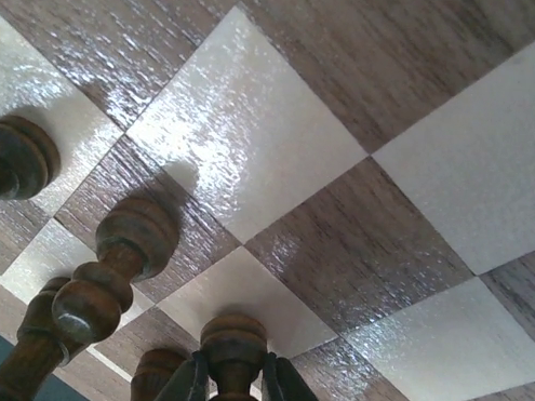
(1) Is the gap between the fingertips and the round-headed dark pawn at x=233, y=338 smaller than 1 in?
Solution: yep
